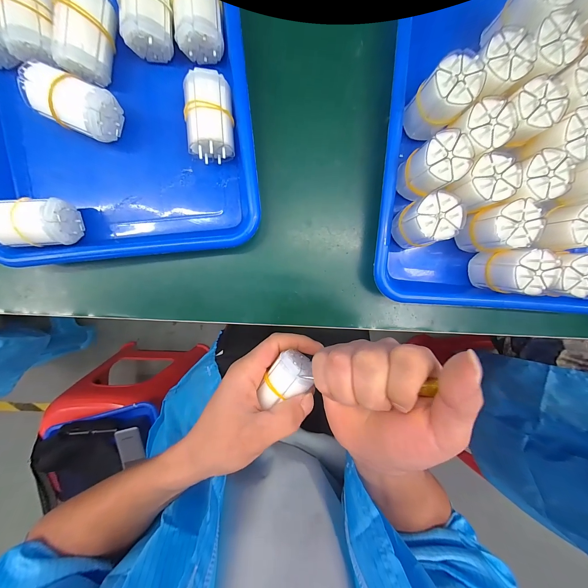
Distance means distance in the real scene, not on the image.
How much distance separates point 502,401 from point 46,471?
1.02 meters

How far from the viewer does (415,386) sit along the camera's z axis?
0.15 metres

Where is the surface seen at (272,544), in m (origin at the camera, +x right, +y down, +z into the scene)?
(-0.018, 0.201, 0.205)

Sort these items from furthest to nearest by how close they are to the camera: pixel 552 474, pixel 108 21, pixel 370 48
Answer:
1. pixel 552 474
2. pixel 370 48
3. pixel 108 21

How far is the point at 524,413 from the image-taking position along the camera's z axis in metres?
0.52

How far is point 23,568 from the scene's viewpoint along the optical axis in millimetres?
219

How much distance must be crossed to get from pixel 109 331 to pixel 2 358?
364 mm

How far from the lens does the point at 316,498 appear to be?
0.25 m

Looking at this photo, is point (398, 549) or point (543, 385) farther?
point (543, 385)

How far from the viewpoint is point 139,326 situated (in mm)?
1000

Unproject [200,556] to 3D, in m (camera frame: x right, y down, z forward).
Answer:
(-0.064, 0.178, 0.172)

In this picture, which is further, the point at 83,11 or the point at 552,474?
the point at 552,474

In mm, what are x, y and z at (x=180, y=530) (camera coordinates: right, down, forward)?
(-100, 208, 224)

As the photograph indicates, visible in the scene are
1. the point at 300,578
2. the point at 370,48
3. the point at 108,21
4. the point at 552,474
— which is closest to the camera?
the point at 300,578

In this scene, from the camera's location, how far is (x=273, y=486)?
251mm

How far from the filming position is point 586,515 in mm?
428

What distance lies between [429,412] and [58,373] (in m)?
1.48

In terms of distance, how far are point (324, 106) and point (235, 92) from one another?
0.284ft

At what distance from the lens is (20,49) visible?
0.20 m

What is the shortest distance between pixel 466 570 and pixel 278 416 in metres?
0.24

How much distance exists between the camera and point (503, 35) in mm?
188

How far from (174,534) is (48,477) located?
0.60m
